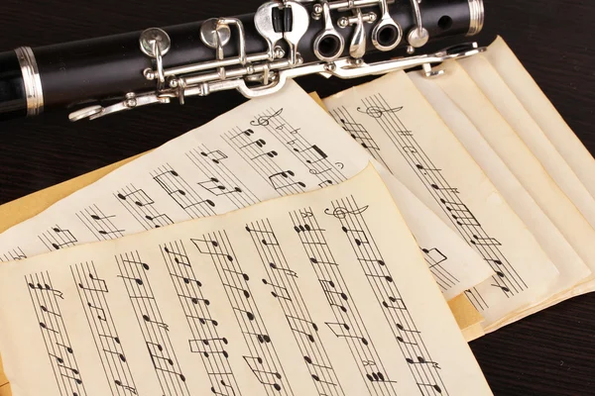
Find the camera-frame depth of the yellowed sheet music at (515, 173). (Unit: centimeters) approximately 54.1 centimeters
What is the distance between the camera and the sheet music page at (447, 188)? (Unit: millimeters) approximately 531 millimeters
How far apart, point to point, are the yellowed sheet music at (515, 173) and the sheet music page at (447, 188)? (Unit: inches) approximately 1.4 inches
